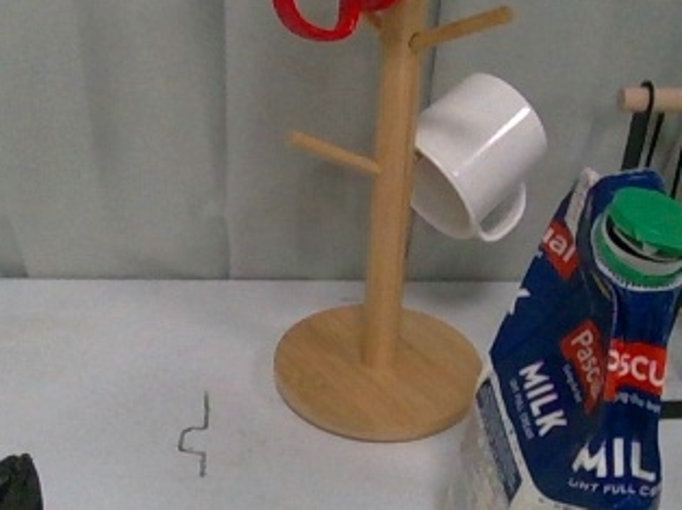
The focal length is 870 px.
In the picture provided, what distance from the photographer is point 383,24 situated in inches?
16.70

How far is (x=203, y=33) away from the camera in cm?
51.2

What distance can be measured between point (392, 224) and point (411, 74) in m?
0.083

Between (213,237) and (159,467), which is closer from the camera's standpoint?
(159,467)

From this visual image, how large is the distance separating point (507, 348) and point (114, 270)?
1.122 feet

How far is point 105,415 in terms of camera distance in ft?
1.639

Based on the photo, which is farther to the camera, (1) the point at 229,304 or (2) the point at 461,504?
(1) the point at 229,304

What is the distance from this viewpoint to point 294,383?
1.673 feet

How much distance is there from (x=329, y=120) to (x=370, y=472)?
21.5cm

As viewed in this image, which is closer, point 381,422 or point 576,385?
point 576,385

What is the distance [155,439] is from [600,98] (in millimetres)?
344

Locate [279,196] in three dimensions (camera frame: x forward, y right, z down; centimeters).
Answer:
(57.5, -4.1, -3.8)

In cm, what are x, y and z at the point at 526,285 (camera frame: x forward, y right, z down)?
(36.4, 7.7, 1.3)

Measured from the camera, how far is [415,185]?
19.77 inches

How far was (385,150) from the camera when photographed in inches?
17.80

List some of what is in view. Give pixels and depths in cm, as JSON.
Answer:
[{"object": "milk", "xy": [567, 437], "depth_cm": 30.9}]

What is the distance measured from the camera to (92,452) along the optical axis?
47.2cm

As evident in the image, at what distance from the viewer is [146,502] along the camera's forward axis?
0.442 m
